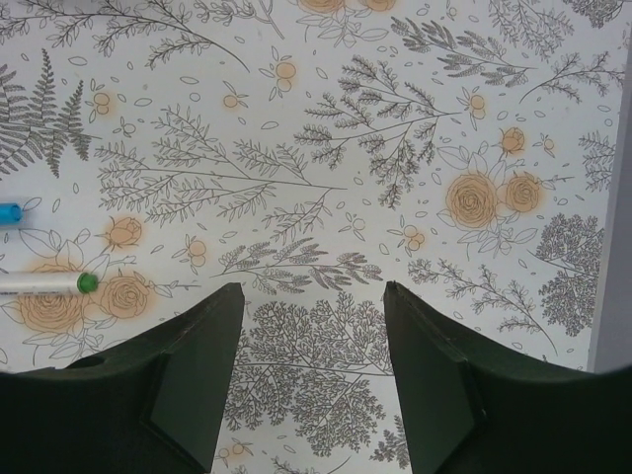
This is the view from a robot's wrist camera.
(1) Roughly how far is point (87, 263) from point (134, 207) in the actual scene? Tell me briefly.
Solution: The real-world distance between point (87, 263) and point (134, 207) is approximately 0.044 m.
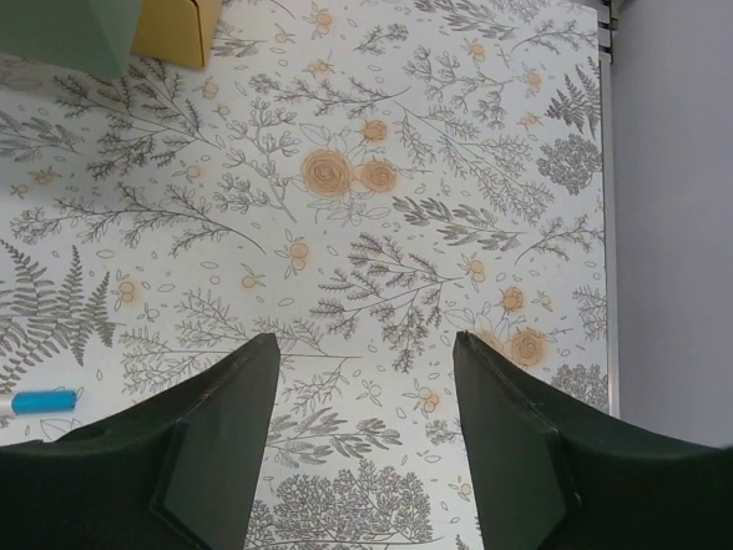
(2) Roughly how far is point (581, 60) from point (663, 200) in the actual scene? Tell me briefly.
Solution: The real-world distance between point (581, 60) and point (663, 200) is approximately 0.156 m.
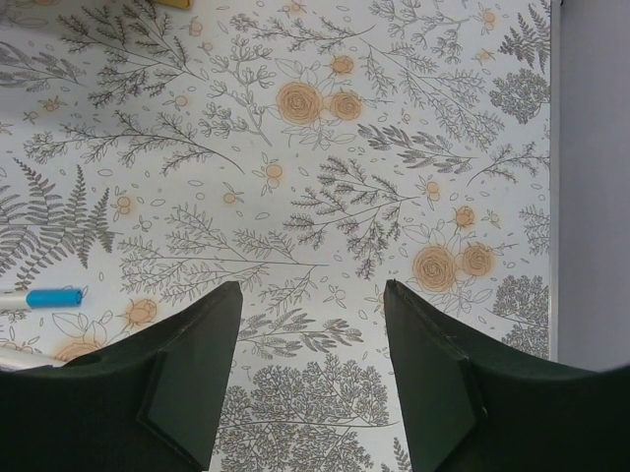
(3) Roughly how far is point (152, 361) from point (327, 443) in the actual scene? Tell me briefly.
Solution: The real-world distance between point (152, 361) and point (327, 443) is approximately 0.253 m.
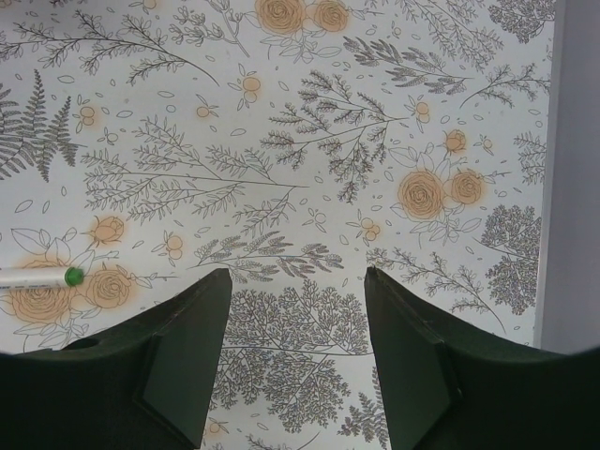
(4) Roughly how far is point (430, 65) from point (143, 25) in the actual scene? Tell me briefly.
Solution: The real-world distance between point (430, 65) and point (143, 25) is approximately 0.226 m.
